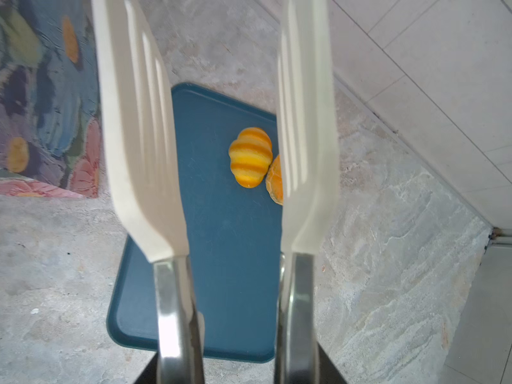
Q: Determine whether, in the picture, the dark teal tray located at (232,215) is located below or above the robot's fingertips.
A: above
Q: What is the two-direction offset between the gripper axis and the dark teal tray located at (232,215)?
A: left 0.1 centimetres, down 8.2 centimetres
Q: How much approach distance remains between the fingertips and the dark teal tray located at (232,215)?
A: ~24.6 centimetres
